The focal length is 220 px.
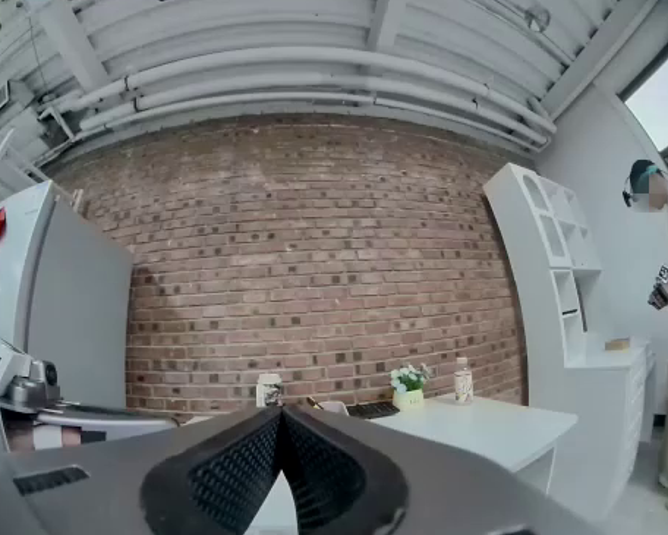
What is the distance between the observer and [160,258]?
865mm

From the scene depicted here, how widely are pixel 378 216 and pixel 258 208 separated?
0.62 metres

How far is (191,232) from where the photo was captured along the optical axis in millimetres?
944

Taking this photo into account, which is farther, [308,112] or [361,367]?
[308,112]

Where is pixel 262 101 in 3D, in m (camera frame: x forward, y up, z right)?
(1.311, 1.154, -0.427)

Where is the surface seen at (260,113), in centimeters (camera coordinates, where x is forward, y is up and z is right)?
(132.5, 106.8, -45.1)

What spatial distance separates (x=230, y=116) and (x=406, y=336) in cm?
170.9

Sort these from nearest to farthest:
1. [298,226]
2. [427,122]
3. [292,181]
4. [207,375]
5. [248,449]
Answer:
[248,449], [207,375], [298,226], [292,181], [427,122]

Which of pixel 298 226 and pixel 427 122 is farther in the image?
pixel 427 122

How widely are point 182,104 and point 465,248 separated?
6.230 feet

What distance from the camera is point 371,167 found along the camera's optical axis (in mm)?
1310

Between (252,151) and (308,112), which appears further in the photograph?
(308,112)

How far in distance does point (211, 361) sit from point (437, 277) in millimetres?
1158

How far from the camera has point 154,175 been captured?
101.2 centimetres

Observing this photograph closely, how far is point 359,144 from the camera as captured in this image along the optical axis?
136.8 centimetres

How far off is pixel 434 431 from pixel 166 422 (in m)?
0.70

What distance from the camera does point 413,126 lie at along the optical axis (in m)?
1.58

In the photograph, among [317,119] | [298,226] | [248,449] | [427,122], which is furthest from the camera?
[427,122]

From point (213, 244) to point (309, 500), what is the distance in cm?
107.0

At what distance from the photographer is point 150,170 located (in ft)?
3.34

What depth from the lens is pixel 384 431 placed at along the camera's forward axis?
3.11 inches

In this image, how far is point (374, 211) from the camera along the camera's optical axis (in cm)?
119.6

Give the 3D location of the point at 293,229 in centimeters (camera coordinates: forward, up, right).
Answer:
(106.0, 18.7, -19.0)
